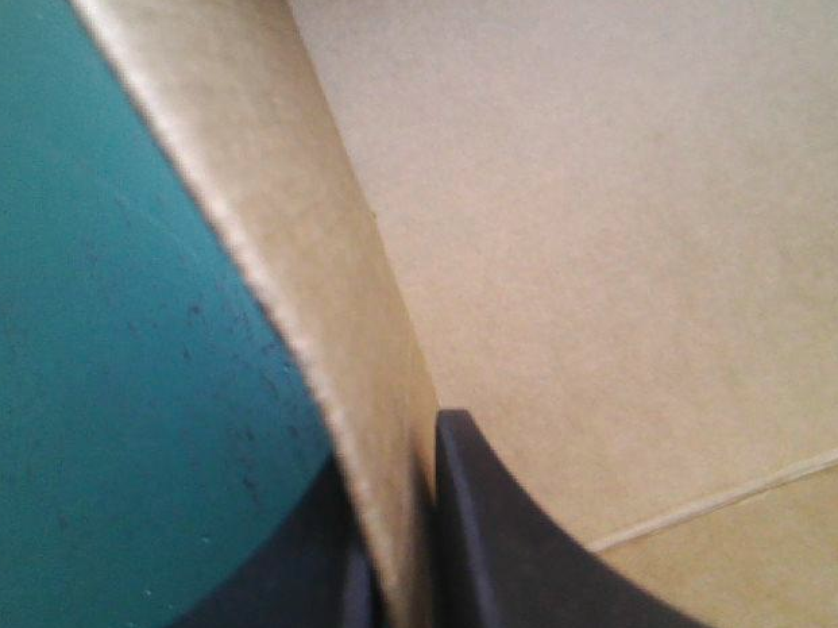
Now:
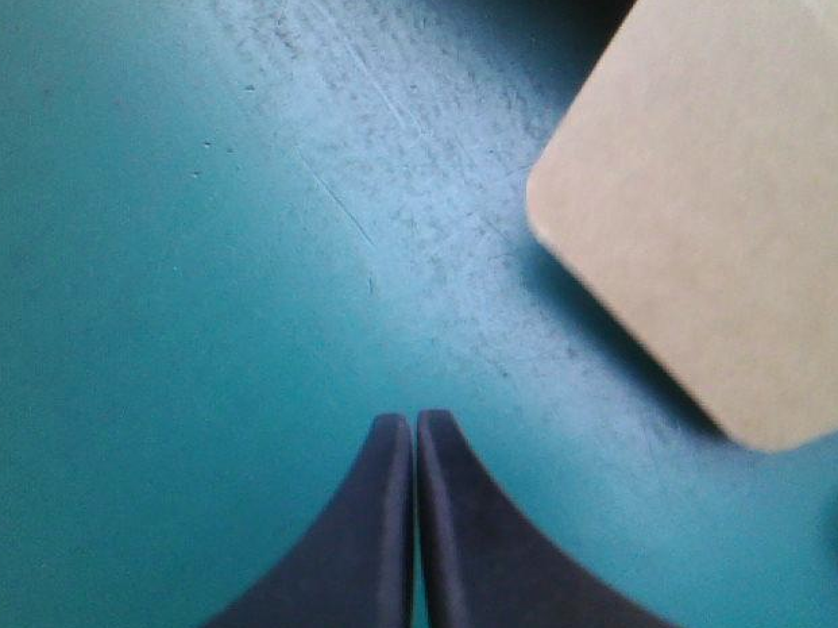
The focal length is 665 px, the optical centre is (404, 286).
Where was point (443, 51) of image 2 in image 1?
hidden
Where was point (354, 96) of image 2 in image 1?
hidden
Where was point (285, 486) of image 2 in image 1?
out of view
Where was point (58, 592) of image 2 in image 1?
out of view
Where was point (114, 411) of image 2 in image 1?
out of view
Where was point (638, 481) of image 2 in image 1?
out of view
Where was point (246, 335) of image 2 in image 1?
out of view
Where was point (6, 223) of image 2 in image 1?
out of view
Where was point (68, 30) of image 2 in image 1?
out of view
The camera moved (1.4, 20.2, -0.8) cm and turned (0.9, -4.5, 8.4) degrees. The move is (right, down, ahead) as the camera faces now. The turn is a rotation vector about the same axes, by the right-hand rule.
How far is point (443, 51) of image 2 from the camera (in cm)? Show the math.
Same point in image 1: hidden, so can't triangulate
Depth by eye ≈ 27.5 cm
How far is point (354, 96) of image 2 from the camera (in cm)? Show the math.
Same point in image 1: hidden, so can't triangulate
Depth by eye ≈ 27.7 cm
